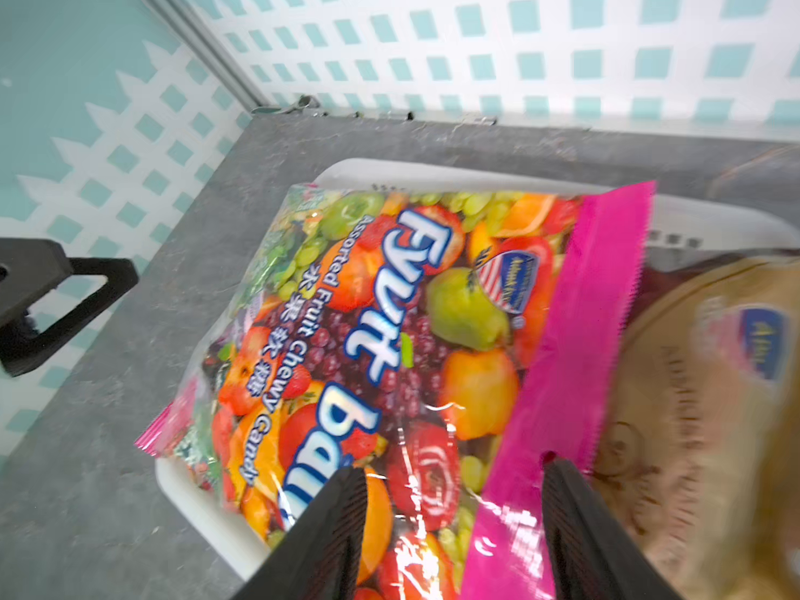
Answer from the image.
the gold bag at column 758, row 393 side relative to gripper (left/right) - Right
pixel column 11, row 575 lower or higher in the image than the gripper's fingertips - Lower
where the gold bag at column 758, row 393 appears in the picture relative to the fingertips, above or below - Above
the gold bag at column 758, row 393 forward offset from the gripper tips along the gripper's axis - 0.044 m
